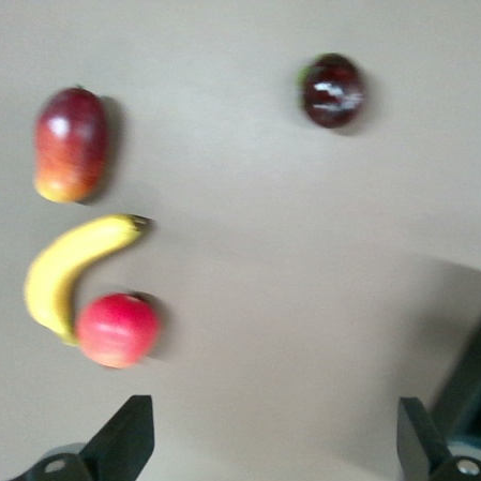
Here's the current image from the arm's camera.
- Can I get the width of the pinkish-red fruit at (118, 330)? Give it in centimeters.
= 8.2
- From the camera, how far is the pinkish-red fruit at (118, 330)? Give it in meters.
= 0.422
